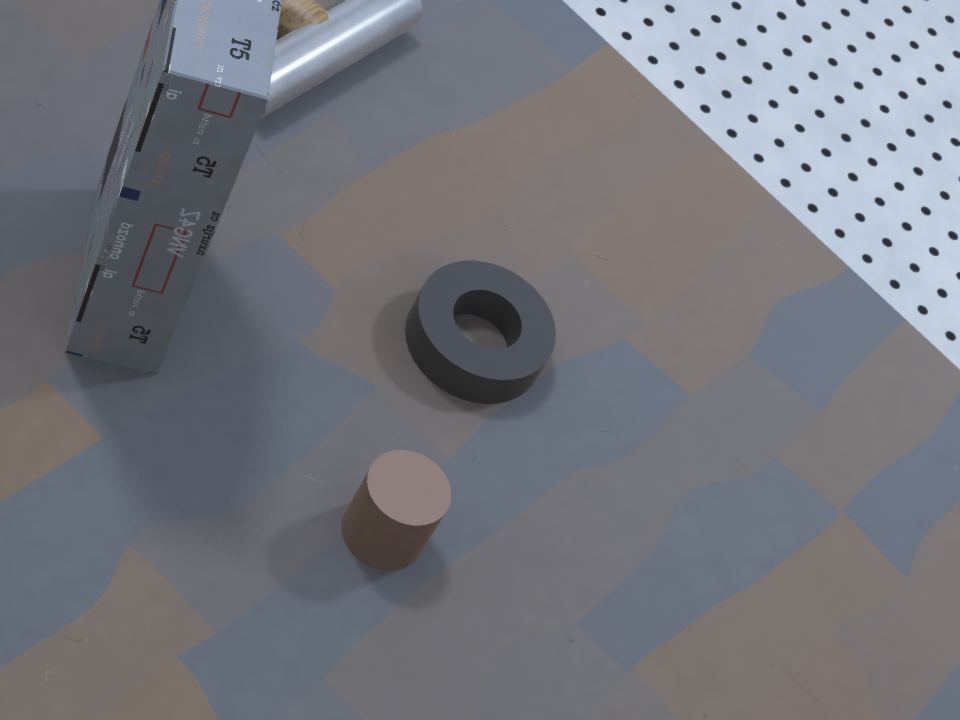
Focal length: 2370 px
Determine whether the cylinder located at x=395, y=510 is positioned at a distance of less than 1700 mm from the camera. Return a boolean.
true
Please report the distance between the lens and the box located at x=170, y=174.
about 888 mm
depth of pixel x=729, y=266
about 1136 mm
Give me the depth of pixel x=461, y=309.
about 1058 mm
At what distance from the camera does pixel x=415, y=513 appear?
about 947 mm
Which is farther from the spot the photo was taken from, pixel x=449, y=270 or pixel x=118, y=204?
pixel x=449, y=270
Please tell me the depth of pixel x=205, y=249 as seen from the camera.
about 921 mm
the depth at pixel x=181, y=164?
about 883 mm
